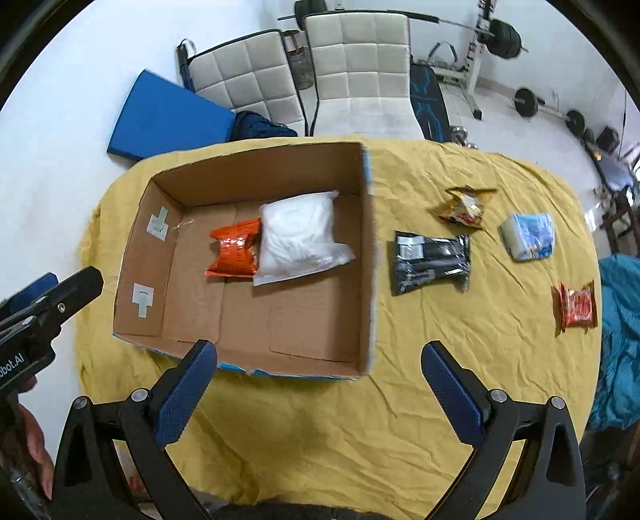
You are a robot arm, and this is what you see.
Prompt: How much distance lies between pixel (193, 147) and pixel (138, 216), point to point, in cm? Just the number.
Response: 54.0

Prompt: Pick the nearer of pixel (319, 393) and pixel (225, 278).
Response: pixel (319, 393)

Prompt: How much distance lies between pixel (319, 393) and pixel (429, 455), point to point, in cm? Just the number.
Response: 20.1

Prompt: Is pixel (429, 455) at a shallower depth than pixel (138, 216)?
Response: Yep.

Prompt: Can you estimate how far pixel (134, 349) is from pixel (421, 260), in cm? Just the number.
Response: 52.3

